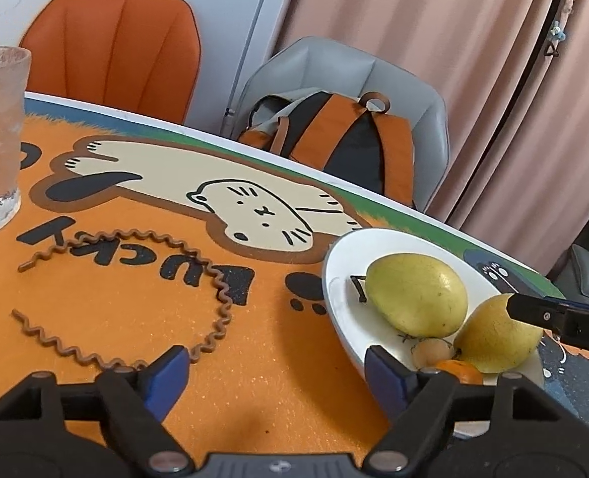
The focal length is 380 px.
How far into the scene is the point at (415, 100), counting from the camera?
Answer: About 790 mm
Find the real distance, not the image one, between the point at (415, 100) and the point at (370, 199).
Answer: About 449 mm
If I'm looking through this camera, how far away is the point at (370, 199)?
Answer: About 479 mm
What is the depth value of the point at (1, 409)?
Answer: About 63 mm
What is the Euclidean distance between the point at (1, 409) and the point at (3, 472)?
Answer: About 29 mm
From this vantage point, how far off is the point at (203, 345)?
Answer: About 210 mm
